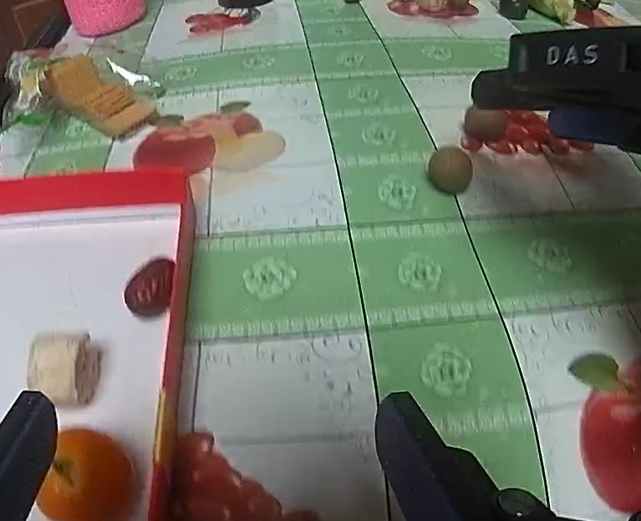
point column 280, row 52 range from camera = 372 millimeters
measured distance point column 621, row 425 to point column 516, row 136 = 181 millimeters
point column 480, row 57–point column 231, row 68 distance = 190 millimeters
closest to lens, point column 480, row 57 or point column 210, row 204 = point column 210, row 204
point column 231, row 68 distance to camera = 356 millimeters
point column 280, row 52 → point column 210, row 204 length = 175 millimeters
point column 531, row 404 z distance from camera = 181 millimeters
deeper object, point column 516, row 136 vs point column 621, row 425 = point column 516, row 136
